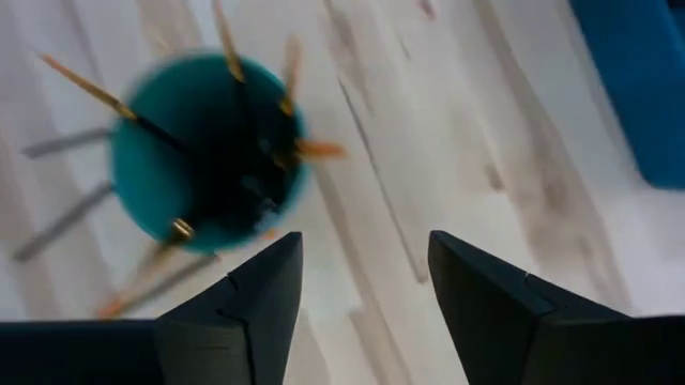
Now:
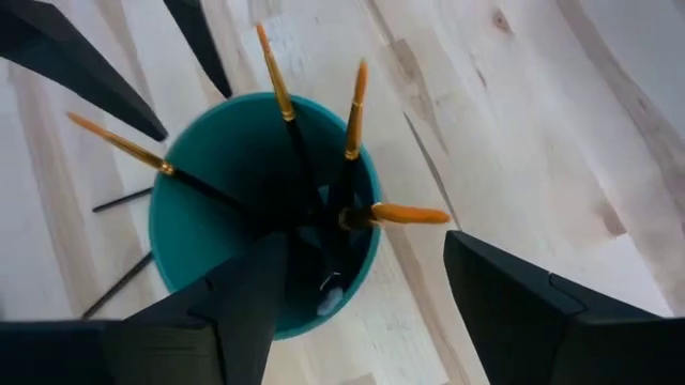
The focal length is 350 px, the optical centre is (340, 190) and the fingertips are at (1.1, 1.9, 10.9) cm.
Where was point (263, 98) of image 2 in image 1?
[213, 59]
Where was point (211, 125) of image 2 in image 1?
[167, 79]
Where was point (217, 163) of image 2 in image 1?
[172, 113]
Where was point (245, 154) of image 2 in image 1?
[197, 105]
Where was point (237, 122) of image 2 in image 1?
[189, 79]
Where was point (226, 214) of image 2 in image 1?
[178, 161]
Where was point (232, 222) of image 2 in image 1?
[184, 166]
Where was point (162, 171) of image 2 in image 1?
[126, 117]
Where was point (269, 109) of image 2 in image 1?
[218, 69]
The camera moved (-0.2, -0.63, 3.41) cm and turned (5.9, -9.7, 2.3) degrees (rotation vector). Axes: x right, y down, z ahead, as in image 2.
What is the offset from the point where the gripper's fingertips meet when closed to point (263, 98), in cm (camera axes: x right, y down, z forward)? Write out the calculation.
Same point in image 1: (213, 59)
Lens distortion: small, but the parallax is too slight for a reliable depth
Depth ≈ 12.5 cm
Right of the camera = (x − centre x) × depth / focal length = (263 − 340) × 12.5 / 350 = -2.8 cm
Down from the camera = (y − centre y) × depth / focal length = (98 − 190) × 12.5 / 350 = -3.3 cm
From the fingertips = (right, down, depth) − fingertips = (-2.8, -3.3, 12.5) − (1.1, 1.9, 10.9) = (-3.9, -5.2, 1.6) cm
Between the fingers? no
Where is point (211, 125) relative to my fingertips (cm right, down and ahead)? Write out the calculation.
Same point in image 1: (167, 79)
Lens distortion: small, but the parallax is too slight for a reliable depth
Depth ≈ 13.2 cm
Right of the camera = (x − centre x) × depth / focal length = (211 − 340) × 13.2 / 350 = -4.9 cm
Down from the camera = (y − centre y) × depth / focal length = (125 − 190) × 13.2 / 350 = -2.5 cm
From the fingertips = (right, down, depth) − fingertips = (-4.9, -2.5, 13.2) − (1.1, 1.9, 10.9) = (-6.0, -4.4, 2.3) cm
Between the fingers? no
